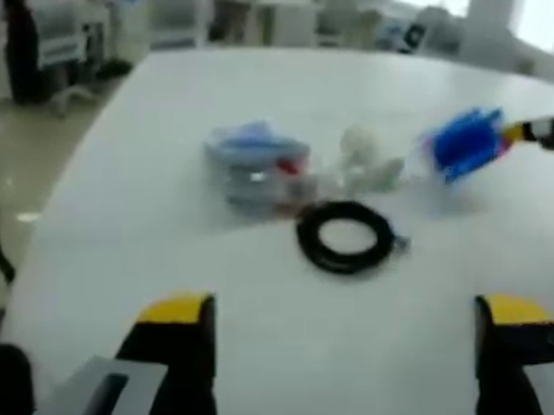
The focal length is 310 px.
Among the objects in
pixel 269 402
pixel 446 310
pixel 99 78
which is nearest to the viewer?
pixel 269 402

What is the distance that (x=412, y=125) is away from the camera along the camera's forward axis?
58.2 cm

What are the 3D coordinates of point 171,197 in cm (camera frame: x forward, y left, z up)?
(39.1, 14.0, 1.0)

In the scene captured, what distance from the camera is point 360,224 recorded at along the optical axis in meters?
0.360

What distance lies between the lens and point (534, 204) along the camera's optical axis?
38.2 cm

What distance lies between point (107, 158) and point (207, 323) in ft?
1.487

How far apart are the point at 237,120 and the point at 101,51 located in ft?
10.950

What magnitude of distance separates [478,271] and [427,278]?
69 mm

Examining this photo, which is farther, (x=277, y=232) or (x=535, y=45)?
(x=535, y=45)

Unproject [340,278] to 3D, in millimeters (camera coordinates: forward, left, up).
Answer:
(302, -62, -73)

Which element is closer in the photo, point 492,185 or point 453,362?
point 453,362

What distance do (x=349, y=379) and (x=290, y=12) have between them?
3038 mm

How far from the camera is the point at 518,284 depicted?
273 millimetres

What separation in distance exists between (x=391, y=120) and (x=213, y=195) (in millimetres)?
410

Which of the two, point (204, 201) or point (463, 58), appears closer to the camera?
point (204, 201)

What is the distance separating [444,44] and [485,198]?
2.211m

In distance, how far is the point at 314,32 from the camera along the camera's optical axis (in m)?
2.571

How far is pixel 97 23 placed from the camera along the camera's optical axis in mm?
2492

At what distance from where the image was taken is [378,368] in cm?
22.7

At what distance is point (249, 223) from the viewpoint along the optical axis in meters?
0.361

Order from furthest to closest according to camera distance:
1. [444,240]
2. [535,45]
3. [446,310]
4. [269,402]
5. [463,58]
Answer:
[535,45], [463,58], [444,240], [446,310], [269,402]

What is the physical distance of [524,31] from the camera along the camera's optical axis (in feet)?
5.567

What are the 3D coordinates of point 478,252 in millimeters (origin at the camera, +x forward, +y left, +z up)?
(317, -242, -62)
